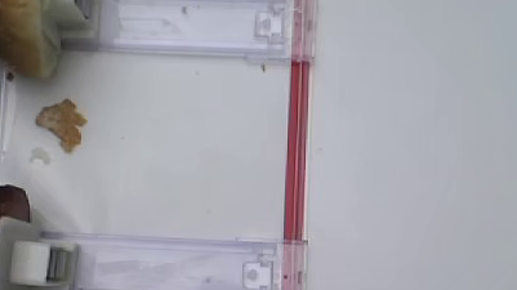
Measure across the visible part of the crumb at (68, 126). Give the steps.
Physical span ≈ 2.4 cm
Opposite edges: (48, 107), (80, 138)
Span in the image = √((80 − 48)² + (138 − 107)²) = 45 px
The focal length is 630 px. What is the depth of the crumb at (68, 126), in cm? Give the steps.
Distance = focal length × physical span / span in the image = 630 × 2.4 / 45 = 33.6 cm
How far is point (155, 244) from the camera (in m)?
0.325
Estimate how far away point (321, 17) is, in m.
0.335
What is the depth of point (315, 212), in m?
0.324
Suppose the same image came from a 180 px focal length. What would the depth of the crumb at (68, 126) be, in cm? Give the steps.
Distance = focal length × physical span / span in the image = 180 × 2.4 / 45 = 9.6 cm
